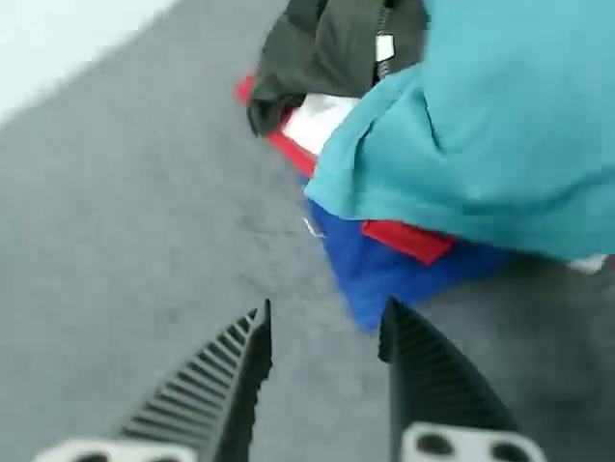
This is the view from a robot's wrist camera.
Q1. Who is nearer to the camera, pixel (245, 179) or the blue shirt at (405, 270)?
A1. Between pixel (245, 179) and the blue shirt at (405, 270), the one closer to the camera is the blue shirt at (405, 270).

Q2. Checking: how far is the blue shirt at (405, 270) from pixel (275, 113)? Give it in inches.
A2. A straight line from the blue shirt at (405, 270) to pixel (275, 113) would be 4.6 inches long.

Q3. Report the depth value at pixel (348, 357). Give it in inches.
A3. Pixel (348, 357) has a depth from the camera of 9.3 inches.

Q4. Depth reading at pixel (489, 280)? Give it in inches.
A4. From the look of it, pixel (489, 280) is 9.3 inches from the camera.

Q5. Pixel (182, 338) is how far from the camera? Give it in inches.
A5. The distance between the lens and pixel (182, 338) is 10.7 inches.

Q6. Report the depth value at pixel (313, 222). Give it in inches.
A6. In camera coordinates, pixel (313, 222) has a depth of 10.3 inches.

